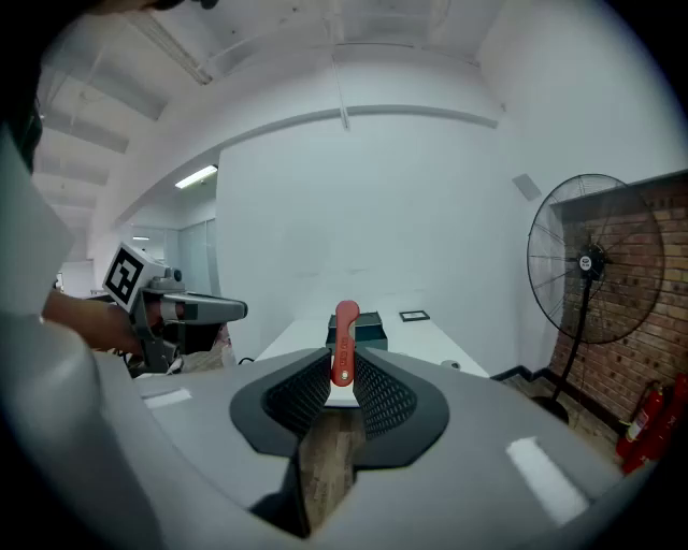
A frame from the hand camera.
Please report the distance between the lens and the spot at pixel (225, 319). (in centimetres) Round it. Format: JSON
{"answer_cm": 18}
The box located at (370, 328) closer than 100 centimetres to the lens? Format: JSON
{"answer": true}
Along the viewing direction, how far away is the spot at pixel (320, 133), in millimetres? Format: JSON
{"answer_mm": 896}
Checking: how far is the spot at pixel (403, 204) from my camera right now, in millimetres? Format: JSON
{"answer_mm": 895}
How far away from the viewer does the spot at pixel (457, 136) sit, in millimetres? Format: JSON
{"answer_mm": 824}
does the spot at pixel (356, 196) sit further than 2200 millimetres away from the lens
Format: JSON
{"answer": false}
